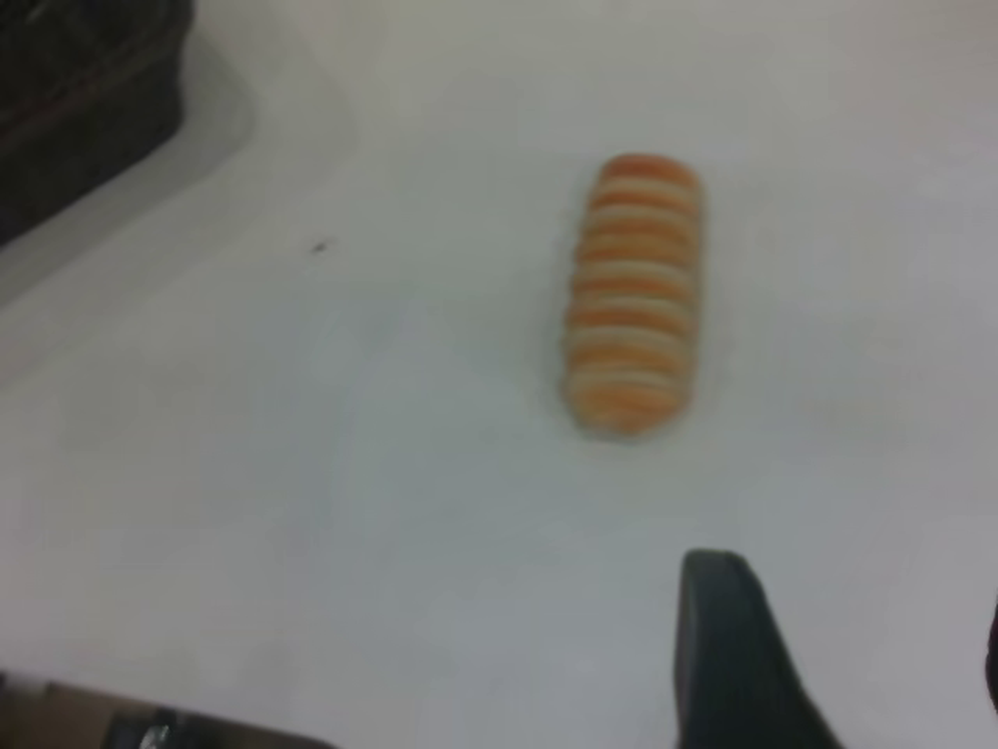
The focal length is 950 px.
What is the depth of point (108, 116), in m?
0.522
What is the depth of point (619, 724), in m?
0.412
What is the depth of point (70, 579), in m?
0.468
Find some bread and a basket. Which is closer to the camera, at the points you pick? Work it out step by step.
Bread: at (632, 315), depth ≈ 44.3 cm
Basket: at (91, 100), depth ≈ 49.3 cm
Compare the depths: 44.3 < 49.3
Closer: bread
